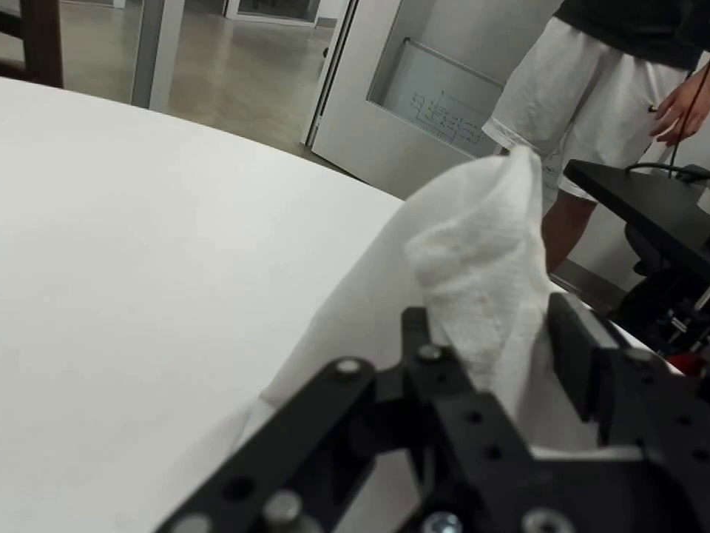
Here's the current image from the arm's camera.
real distance the cloth at <480, 274> to point <215, 74>: 10.1 feet
the cloth at <480, 274> depth value: 0.5 feet
Distance (point <563, 465>, the person at <583, 89>): 4.7 feet
